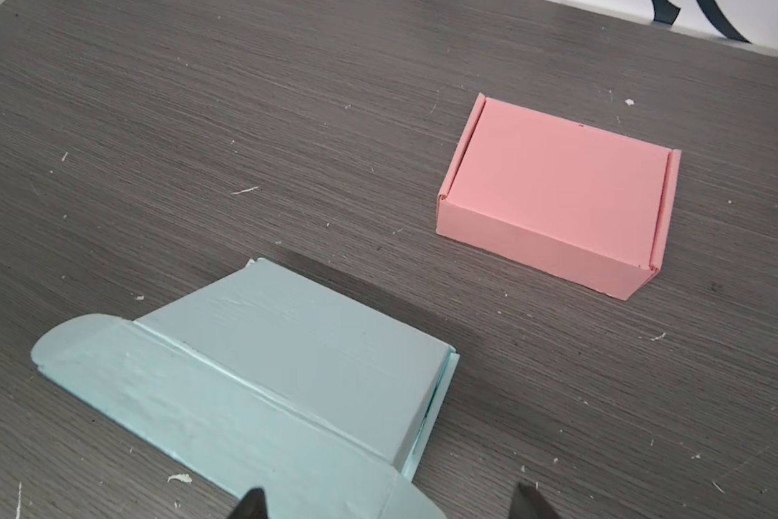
Q: In this image, is the closed pink box narrower than 3 inches?
Options: Yes | No
A: No
